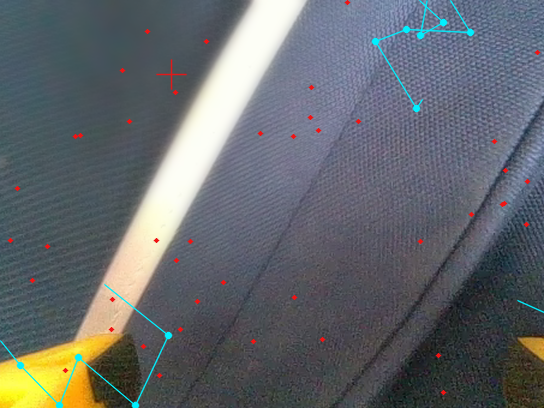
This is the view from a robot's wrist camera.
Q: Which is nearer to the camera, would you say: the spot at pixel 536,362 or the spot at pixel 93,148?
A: the spot at pixel 536,362
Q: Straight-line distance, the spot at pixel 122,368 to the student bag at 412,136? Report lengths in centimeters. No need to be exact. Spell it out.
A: seven centimetres
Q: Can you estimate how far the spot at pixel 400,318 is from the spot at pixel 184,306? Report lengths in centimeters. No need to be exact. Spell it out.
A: five centimetres
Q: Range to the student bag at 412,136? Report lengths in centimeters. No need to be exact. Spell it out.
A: nine centimetres
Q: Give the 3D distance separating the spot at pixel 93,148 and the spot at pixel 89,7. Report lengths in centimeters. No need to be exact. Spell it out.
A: three centimetres
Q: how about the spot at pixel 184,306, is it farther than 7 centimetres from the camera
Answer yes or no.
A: yes
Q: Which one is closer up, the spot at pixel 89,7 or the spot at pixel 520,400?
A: the spot at pixel 520,400
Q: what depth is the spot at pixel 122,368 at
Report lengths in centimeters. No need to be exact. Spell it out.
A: nine centimetres
